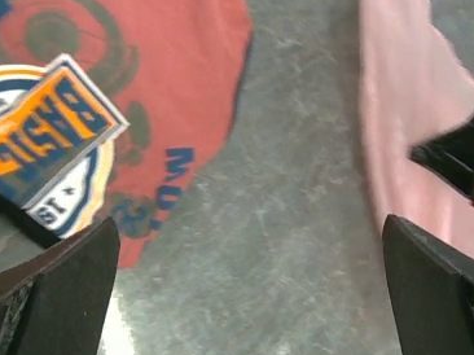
How much more must the gripper move forward for its fingers to be level with the cloth at column 66, row 21? Reply in plain English.
About 19.5 cm, forward only.
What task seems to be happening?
Handling or sorting fabric items
Should the end effector go left or right so it's aligned with the cloth at column 66, row 21? Reply in plain English.
The cloth at column 66, row 21? left.
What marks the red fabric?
It has a bold blue, white and orange graphic, along with blue markings near its edge.
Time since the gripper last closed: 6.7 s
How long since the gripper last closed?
6.7 seconds
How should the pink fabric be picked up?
Pinch a loose edge or fold gently between the fingers and lift slowly.
